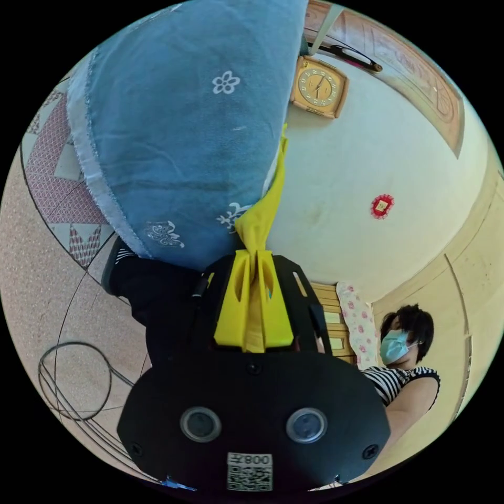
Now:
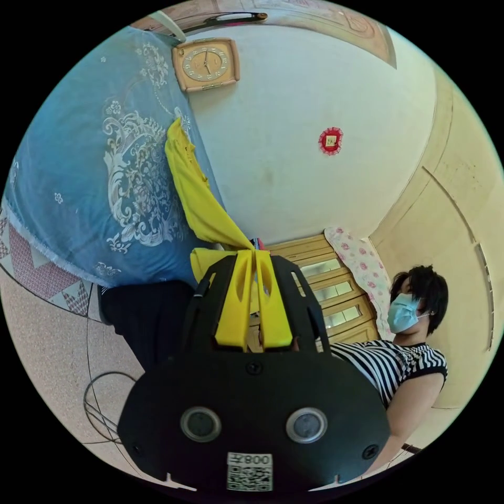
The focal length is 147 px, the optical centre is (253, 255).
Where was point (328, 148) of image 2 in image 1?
[377, 211]
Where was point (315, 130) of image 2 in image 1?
[373, 192]
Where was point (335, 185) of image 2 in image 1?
[366, 246]
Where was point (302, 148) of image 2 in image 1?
[356, 203]
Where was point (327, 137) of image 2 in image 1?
[380, 201]
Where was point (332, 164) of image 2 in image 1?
[373, 227]
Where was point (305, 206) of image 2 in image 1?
[332, 255]
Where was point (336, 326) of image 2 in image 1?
hidden
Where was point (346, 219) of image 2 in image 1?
[360, 280]
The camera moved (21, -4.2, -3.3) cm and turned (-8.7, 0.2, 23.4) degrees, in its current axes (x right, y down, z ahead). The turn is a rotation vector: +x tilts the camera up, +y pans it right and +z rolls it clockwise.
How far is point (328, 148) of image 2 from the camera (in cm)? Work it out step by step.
Match in image 1: (377, 211)
Lens distortion: too large to triangulate
Depth ~ 99.5 cm
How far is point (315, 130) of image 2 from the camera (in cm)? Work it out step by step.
Match in image 1: (373, 192)
Lens distortion: too large to triangulate
Depth ~ 85.5 cm
